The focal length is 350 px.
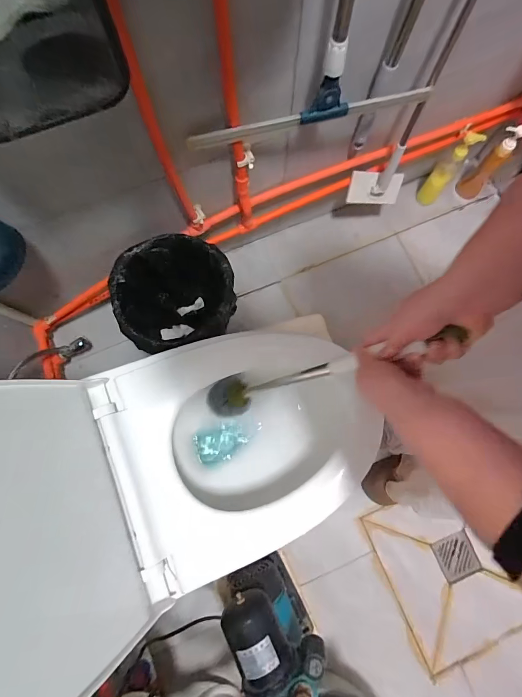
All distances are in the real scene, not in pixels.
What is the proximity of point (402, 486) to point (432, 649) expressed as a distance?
1.431ft

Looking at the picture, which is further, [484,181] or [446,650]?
[484,181]

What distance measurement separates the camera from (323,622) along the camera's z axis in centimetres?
90.1

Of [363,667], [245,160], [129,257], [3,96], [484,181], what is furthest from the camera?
[484,181]

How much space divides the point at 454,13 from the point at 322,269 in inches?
24.04

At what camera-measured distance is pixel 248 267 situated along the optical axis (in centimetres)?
110.4

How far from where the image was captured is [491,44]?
2.417 feet

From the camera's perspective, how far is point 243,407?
28.44 inches

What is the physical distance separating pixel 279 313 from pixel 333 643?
88.0 centimetres

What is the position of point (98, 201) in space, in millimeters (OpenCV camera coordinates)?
(-328, -297, 717)

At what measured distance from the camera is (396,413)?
1.155ft

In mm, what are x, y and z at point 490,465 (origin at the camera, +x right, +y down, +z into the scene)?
(178, 91, 275)

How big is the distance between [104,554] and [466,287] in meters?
0.868

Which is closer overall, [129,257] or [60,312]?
[129,257]

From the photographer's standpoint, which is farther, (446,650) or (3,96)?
(446,650)

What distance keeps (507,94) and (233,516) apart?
1.214 m

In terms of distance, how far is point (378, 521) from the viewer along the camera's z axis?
98.9cm

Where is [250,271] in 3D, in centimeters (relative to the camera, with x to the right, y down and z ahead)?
(-3.3, -23.9, 110.4)

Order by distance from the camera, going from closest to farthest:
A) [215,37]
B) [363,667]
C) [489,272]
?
[489,272] < [215,37] < [363,667]

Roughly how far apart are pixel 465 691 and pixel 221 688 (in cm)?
71.7

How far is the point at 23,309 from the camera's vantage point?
0.905 metres

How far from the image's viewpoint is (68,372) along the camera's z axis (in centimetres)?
104.0

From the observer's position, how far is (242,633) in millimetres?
647
